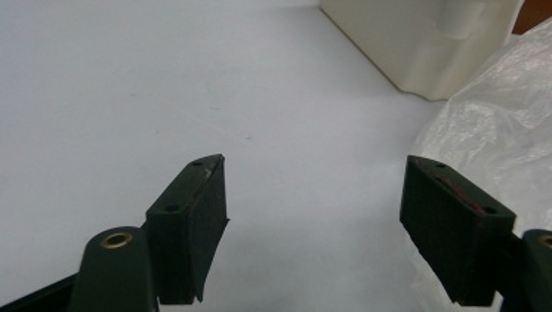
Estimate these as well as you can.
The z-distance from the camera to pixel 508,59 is 14.5cm.
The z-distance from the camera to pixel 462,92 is 14.9cm.
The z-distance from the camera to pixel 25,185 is 15.8cm.
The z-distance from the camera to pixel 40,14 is 26.4cm.
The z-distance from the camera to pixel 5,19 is 25.3cm.
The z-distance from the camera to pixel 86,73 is 21.9cm.
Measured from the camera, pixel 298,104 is 21.2cm away.
